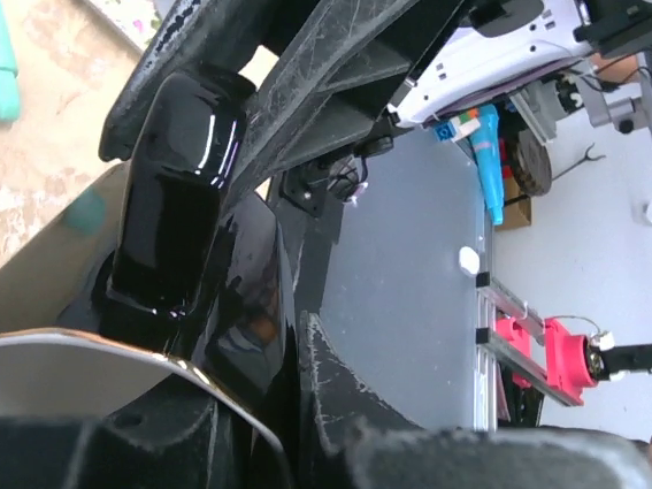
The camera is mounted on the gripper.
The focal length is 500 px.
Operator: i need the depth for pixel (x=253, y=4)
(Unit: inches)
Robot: 4.6 inches
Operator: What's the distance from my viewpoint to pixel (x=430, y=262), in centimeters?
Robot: 83.7 centimeters
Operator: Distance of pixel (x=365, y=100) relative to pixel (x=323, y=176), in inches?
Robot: 19.2 inches
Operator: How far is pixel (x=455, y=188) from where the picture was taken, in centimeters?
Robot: 98.2 centimeters
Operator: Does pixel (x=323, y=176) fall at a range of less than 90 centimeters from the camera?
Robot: Yep
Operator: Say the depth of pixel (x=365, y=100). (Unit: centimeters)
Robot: 15.1 centimeters
